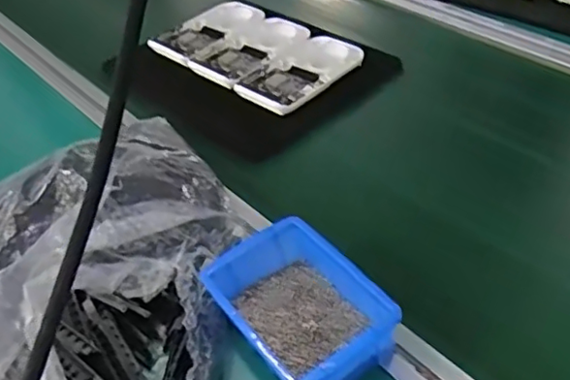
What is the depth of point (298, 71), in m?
0.759
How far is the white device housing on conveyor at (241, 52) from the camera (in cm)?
82.6
